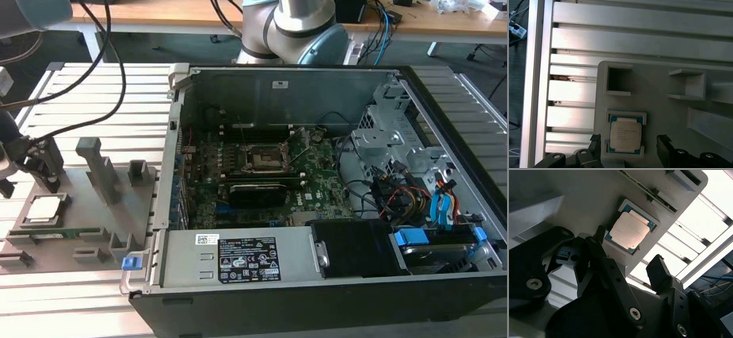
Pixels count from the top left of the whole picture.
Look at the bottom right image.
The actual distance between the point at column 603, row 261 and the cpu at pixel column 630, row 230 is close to 10.3 cm.
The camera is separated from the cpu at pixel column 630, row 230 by 18.2 cm.
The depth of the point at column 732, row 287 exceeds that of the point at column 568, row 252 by 121.4 cm.
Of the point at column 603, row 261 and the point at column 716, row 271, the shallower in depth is the point at column 603, row 261.
